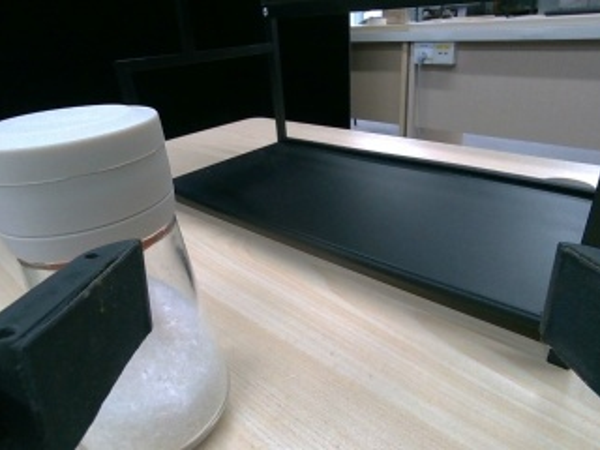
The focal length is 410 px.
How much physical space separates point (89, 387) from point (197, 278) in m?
0.204

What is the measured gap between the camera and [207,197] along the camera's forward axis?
37.7cm

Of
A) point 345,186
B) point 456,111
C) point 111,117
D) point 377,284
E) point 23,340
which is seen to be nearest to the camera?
point 23,340

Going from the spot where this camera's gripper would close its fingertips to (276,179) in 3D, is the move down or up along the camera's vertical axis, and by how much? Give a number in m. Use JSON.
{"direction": "up", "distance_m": 0.052}

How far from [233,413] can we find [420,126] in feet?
5.732

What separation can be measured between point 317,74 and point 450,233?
43.51 inches

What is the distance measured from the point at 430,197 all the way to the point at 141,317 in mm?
303

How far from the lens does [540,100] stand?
142.0cm

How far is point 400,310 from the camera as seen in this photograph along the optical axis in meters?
0.229

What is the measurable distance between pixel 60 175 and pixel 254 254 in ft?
0.644

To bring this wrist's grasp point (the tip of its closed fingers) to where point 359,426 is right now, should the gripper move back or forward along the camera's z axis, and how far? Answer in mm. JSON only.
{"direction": "forward", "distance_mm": 51}

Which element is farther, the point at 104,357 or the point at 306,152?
the point at 306,152

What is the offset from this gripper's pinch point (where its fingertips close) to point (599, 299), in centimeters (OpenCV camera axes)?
(4.5, 0.7, -3.8)

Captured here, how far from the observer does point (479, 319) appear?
0.223 metres

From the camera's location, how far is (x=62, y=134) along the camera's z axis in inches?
3.93

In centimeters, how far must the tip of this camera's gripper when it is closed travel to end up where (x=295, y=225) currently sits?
20.7

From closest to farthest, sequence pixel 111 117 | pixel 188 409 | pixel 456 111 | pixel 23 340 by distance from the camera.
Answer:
pixel 23 340, pixel 111 117, pixel 188 409, pixel 456 111

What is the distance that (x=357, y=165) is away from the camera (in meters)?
0.428

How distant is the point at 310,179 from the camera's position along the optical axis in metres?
0.402

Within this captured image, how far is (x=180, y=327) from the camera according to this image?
0.455 feet

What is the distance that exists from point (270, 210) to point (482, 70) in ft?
4.792

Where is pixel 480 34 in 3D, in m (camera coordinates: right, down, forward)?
(0.647, -0.681, 1.440)

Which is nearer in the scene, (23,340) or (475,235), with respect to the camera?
(23,340)

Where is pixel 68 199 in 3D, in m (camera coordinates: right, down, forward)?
(-0.056, -0.006, 0.099)

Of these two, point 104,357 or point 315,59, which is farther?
point 315,59

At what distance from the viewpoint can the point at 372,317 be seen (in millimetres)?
222

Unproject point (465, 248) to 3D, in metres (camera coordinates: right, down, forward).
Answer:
(0.113, 0.016, 0.275)
